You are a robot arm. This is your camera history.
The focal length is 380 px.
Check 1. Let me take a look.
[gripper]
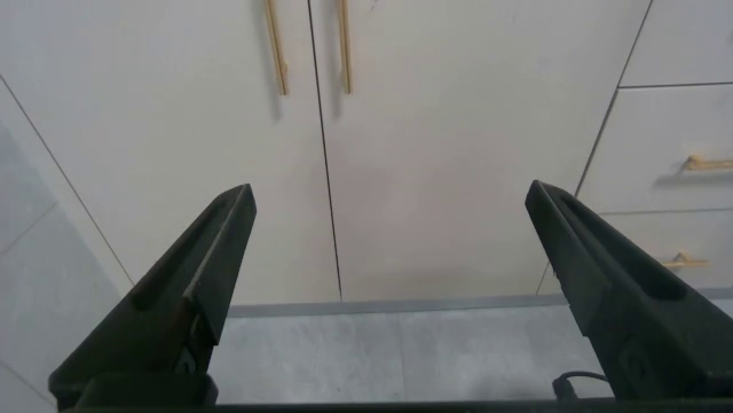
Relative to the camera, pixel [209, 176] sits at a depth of 55cm.
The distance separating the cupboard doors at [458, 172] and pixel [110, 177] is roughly 52cm.
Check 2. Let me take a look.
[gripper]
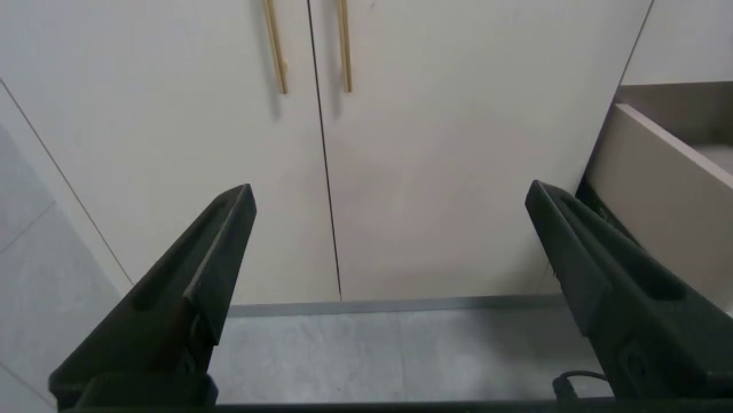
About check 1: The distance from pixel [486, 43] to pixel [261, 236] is 44cm.
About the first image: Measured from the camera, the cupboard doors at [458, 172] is 57cm away.
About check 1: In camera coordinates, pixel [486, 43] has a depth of 45cm.
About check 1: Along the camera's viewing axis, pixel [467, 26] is 44cm out.
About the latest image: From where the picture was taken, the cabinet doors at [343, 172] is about 55cm away.
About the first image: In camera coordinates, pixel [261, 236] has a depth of 63cm.
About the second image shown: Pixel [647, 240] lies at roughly 48cm from the camera.
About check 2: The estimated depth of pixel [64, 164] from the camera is 52cm.
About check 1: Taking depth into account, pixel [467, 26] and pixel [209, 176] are 40cm apart.
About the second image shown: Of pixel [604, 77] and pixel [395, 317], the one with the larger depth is pixel [395, 317].
